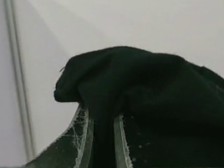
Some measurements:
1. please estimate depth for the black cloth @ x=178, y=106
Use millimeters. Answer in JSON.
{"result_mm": 137}
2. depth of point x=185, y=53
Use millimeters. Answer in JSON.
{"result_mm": 773}
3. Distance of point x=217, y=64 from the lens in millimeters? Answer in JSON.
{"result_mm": 738}
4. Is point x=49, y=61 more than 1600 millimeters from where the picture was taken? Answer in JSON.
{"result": false}
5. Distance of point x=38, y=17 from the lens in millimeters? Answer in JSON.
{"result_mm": 1003}
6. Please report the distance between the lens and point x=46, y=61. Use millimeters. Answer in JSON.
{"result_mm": 1032}
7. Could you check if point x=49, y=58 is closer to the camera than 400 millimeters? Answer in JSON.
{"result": false}
